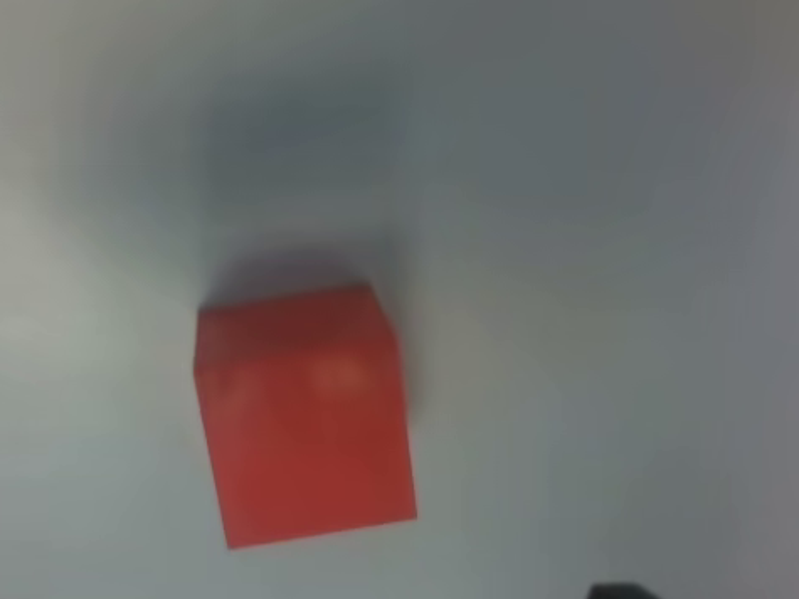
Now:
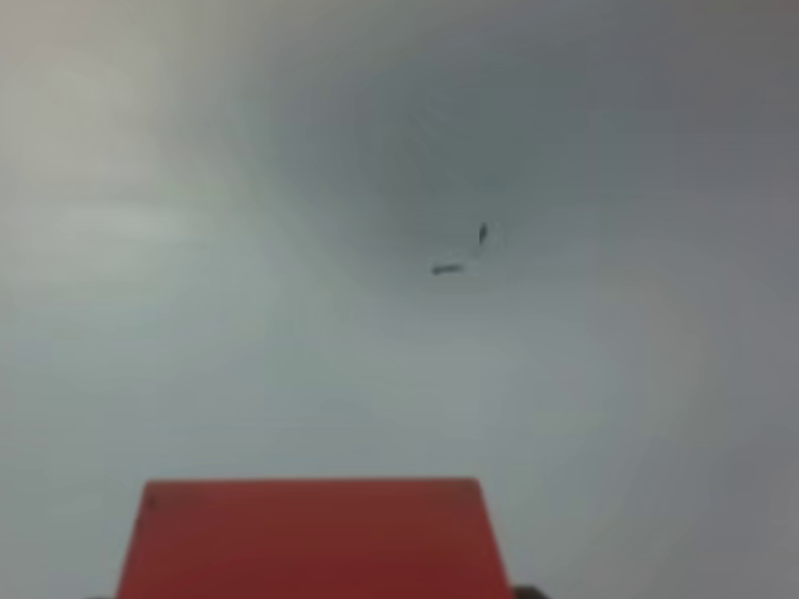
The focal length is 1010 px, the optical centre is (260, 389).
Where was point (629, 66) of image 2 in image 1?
[499, 250]
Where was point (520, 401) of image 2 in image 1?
[463, 560]
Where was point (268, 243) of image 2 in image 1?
[194, 458]
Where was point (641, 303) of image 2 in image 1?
[557, 453]
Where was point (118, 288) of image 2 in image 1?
[56, 524]
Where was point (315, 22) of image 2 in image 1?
[200, 260]
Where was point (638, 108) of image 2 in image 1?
[515, 285]
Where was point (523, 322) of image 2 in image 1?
[451, 488]
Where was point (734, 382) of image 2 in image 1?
[659, 509]
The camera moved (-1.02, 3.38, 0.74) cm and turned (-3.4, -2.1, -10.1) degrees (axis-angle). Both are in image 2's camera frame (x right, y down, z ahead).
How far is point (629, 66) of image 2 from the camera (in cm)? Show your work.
In image 1: (499, 250)
Lens distortion: small
Corrected for the turn = (499, 250) rotated by (3.4, 2.1, 10.1) degrees = (567, 235)
Disparity in y = 235 - 66 = 169 px
Pixels from centre = 235 - 389 = -154 px
Depth = (focal length * move down - pixels from centre * move ahead) / disparity = (1010 * 3.38 - (-154) * 0.74) / 169 = (3413.8 - (-113.96)) / 169 = 3527.76 / 169 = 20.9 cm
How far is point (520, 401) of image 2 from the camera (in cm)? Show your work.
In image 1: (463, 560)
Lens distortion: small
Corrected for the turn = (463, 560) rotated by (3.4, 2.1, 10.1) degrees = (472, 536)
Disparity in y = 536 - 401 = 135 px
Pixels from centre = 536 - 389 = 147 px
Depth = (focal length * move down - pixels from centre * move ahead) / disparity = (1010 * 3.38 - 147 * 0.74) / 135 = (3413.8 - 108.78) / 135 = 3305.02 / 135 = 24.5 cm
